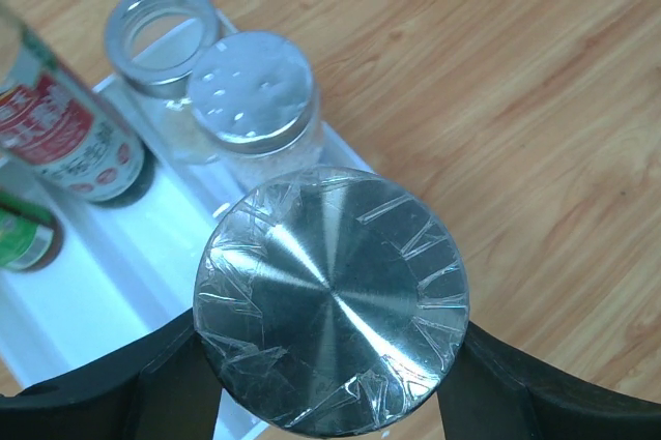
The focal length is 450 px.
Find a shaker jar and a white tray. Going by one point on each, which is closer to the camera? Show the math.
Shaker jar: pixel (254, 93), depth: about 19.6 cm
White tray: pixel (120, 271), depth: about 33.7 cm
Comparison: 19.6 < 33.7
Closer: shaker jar
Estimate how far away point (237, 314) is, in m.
0.104
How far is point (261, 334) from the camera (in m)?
0.103
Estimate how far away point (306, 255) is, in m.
0.106
